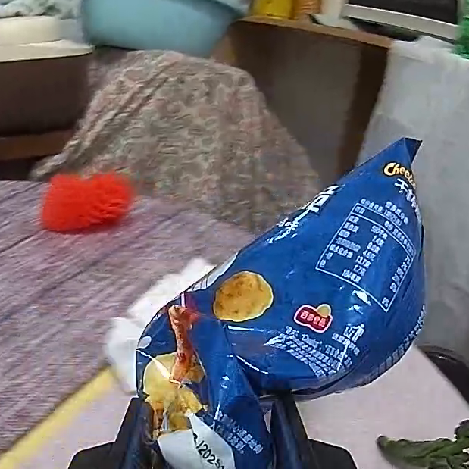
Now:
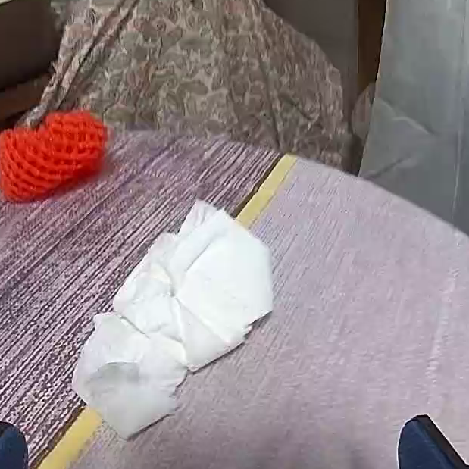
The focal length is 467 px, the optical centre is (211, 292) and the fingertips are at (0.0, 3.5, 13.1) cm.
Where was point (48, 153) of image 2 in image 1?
[88, 200]
